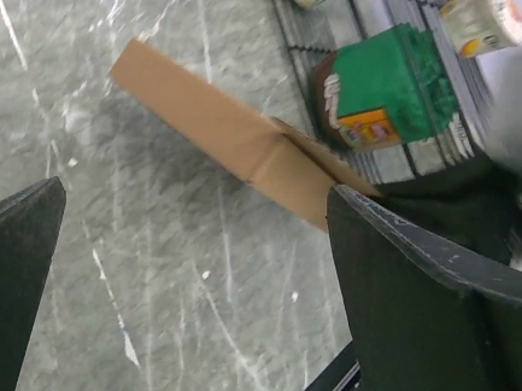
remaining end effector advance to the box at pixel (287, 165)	0.065 metres.
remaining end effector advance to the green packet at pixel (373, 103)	0.256 metres.
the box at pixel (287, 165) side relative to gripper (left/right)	Right.
